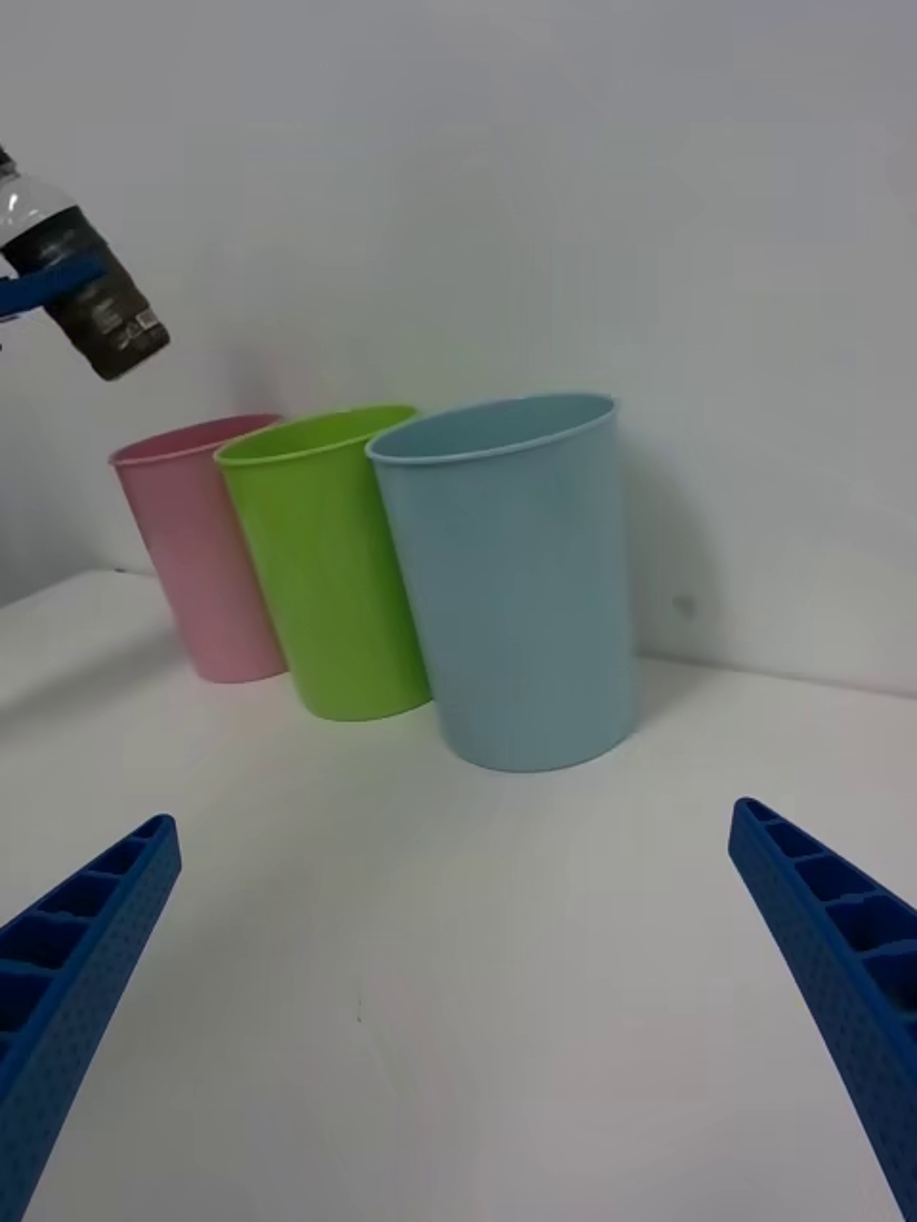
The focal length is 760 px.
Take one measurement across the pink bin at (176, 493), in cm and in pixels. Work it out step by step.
Physical size ≈ 25.7 cm
Edge pixels: (193, 424), (201, 676)
Apparent size = √((201 - 193)² + (676 - 424)²) = 252 px
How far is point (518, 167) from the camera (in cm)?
50.6
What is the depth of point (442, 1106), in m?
0.318
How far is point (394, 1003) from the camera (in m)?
0.368
